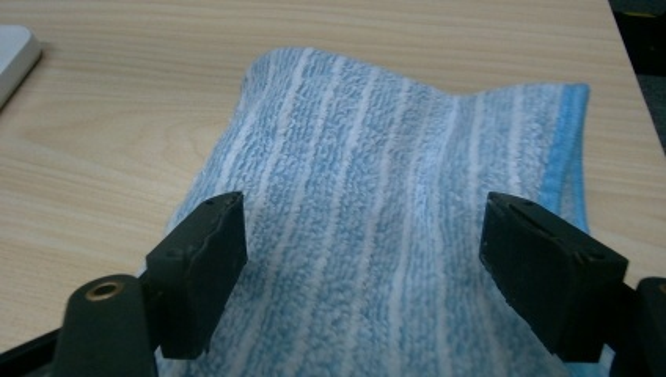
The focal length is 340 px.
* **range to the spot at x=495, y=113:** 11 centimetres
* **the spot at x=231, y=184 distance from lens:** 11 centimetres
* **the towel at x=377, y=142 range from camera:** 11 centimetres
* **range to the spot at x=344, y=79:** 13 centimetres
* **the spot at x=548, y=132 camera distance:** 10 centimetres
